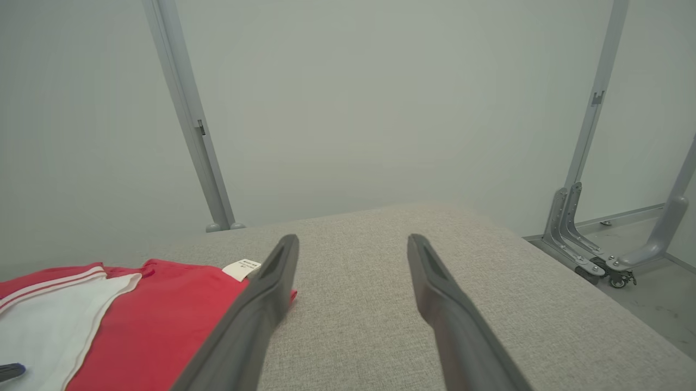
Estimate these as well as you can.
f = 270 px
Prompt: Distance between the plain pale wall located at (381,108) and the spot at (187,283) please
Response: 21.2 inches

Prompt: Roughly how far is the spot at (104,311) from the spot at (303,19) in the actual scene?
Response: 22.9 inches

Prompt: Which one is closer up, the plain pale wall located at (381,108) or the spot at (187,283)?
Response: the spot at (187,283)

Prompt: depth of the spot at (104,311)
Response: 9.0 inches

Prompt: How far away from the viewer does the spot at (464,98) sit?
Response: 25.0 inches

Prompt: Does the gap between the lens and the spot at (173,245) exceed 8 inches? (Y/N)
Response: Y

